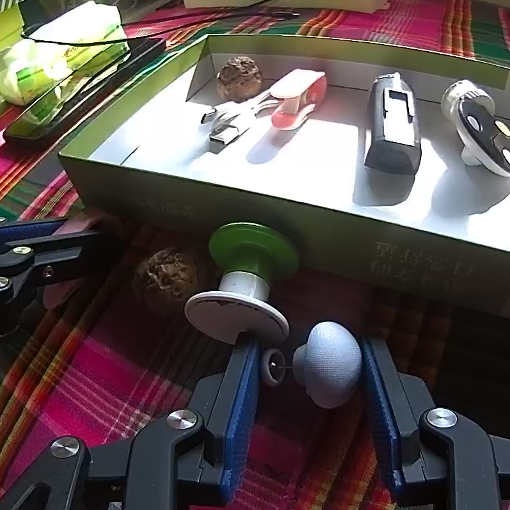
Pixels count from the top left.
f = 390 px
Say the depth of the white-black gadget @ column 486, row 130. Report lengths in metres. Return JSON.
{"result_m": 0.172}
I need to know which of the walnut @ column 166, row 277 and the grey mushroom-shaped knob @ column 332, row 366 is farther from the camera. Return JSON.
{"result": "walnut"}
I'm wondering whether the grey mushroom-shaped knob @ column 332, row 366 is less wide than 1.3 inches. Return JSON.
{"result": true}
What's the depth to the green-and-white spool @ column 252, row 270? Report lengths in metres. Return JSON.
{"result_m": 0.127}
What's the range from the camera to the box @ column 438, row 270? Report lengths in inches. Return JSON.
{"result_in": 5.0}
